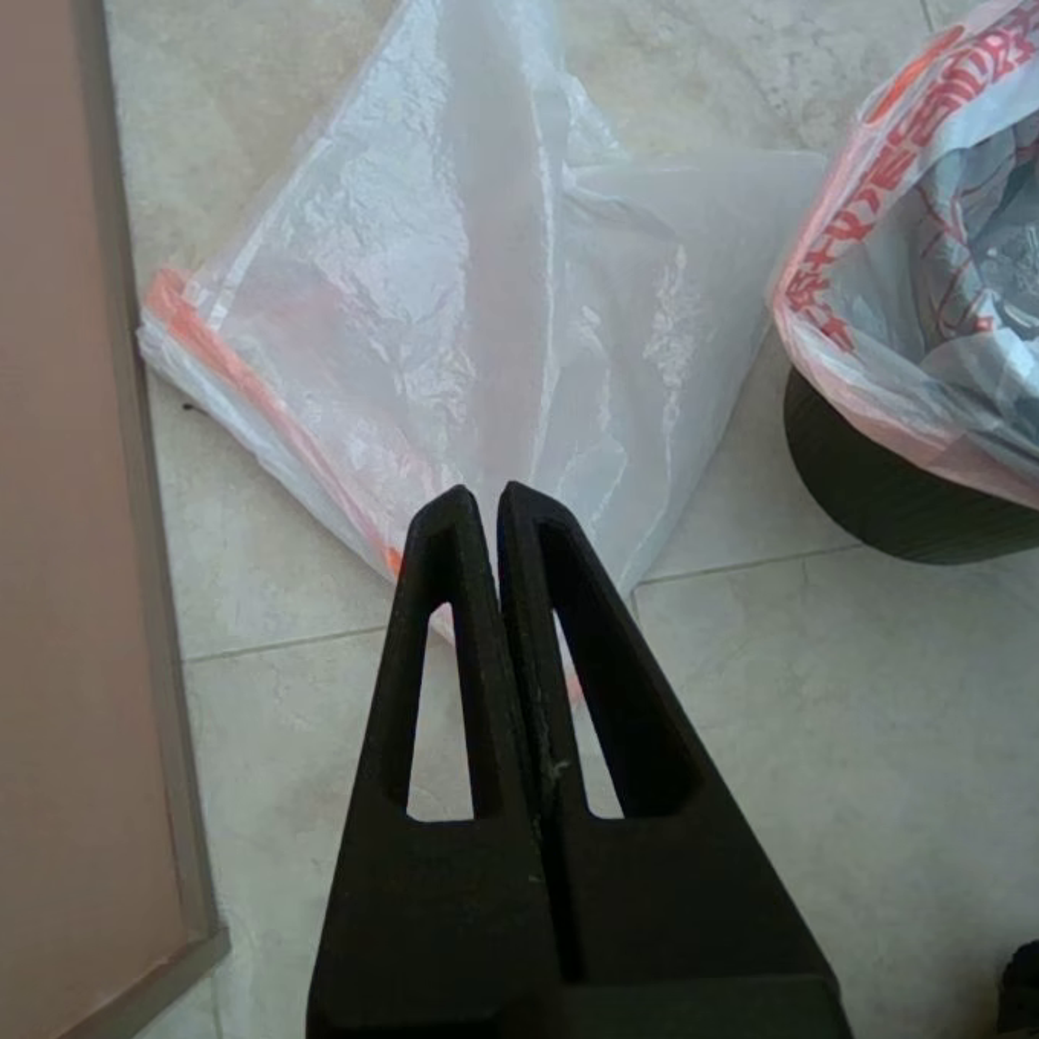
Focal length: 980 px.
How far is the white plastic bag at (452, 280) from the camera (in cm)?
65.9
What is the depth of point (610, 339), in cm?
65.7
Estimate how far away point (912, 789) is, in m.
0.625
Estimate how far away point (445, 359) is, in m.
0.658
